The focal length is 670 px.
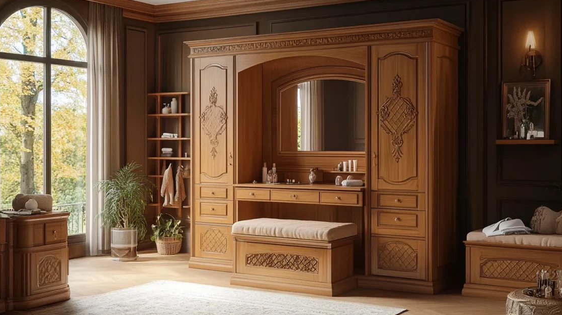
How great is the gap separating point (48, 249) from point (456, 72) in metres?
3.92

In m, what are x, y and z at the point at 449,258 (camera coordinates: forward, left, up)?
(6.21, -1.55, -0.93)

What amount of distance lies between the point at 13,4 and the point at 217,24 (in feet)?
7.23

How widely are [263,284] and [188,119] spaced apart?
8.80 feet

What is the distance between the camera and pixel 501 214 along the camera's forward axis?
20.3ft

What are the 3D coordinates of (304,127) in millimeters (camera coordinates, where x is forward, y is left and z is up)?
(7040, -243, 317)

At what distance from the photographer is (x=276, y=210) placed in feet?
23.8

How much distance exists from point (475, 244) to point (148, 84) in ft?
14.5

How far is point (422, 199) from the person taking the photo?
589cm

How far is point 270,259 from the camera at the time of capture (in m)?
6.10

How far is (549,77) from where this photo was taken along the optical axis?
19.7 feet

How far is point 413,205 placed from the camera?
593cm

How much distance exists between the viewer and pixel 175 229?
7.88 meters

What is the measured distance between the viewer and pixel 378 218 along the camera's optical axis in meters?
6.10

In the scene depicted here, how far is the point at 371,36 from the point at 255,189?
6.19 feet

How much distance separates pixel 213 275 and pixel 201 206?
0.79 meters

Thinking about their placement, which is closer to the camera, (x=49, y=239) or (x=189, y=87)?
(x=49, y=239)

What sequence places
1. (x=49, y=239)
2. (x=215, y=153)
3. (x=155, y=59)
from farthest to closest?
(x=155, y=59)
(x=215, y=153)
(x=49, y=239)

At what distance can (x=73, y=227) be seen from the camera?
24.8 ft

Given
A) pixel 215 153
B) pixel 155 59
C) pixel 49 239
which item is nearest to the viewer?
pixel 49 239

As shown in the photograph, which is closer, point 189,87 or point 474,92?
point 474,92

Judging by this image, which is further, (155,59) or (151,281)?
(155,59)

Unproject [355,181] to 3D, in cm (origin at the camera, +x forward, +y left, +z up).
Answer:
(633, -70, -22)
